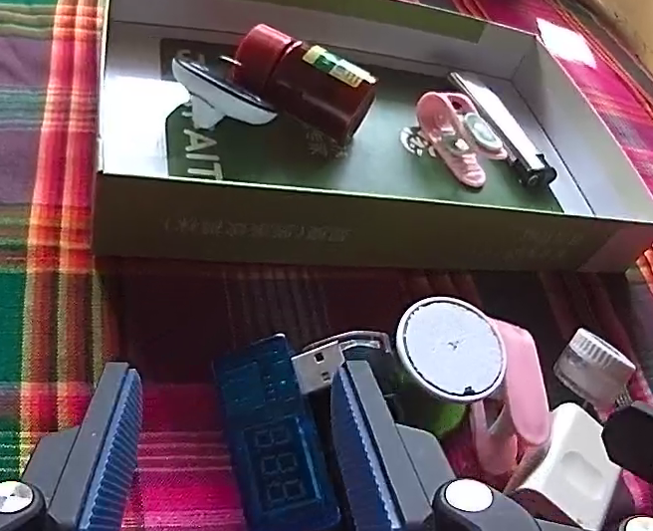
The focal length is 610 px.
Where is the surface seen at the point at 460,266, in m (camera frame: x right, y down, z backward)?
(0.052, 0.001, -0.233)

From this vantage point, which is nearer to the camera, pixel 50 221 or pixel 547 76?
pixel 50 221

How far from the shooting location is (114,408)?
3.97 inches

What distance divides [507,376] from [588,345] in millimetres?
44

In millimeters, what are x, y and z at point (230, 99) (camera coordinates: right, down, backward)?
(-35, -62, -221)

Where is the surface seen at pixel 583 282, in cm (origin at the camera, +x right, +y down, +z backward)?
(11.7, 0.9, -26.1)

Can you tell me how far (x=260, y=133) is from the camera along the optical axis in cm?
24.5

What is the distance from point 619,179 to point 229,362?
219 mm

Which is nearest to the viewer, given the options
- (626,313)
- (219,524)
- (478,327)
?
(219,524)

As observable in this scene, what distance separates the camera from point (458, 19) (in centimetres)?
31.3

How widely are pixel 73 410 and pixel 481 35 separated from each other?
28.8 cm

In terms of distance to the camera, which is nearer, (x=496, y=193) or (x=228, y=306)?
(x=228, y=306)

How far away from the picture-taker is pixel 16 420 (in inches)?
5.70

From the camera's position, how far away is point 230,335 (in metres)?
0.185

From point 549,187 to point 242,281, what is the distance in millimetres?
176

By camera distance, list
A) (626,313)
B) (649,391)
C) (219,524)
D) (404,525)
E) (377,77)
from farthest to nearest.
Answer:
(377,77) → (626,313) → (649,391) → (219,524) → (404,525)

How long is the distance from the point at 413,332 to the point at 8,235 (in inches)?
5.05

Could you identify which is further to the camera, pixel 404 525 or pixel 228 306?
pixel 228 306

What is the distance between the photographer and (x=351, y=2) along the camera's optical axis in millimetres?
291

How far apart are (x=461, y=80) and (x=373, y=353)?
0.195 meters

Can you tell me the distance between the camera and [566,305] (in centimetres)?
24.8

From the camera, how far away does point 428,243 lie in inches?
8.45

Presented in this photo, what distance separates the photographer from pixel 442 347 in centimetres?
17.0
